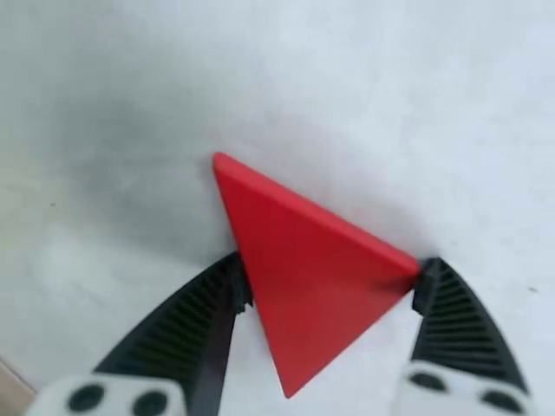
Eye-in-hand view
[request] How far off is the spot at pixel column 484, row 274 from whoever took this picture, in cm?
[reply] 11.9 cm
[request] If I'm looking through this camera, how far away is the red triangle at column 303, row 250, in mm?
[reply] 113 mm
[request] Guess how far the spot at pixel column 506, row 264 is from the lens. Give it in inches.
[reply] 4.6 in
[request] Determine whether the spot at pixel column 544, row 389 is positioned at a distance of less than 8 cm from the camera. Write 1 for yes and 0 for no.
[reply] 0
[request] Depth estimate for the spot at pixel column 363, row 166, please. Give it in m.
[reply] 0.101 m
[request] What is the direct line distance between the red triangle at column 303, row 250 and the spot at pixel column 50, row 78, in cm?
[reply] 7.7 cm
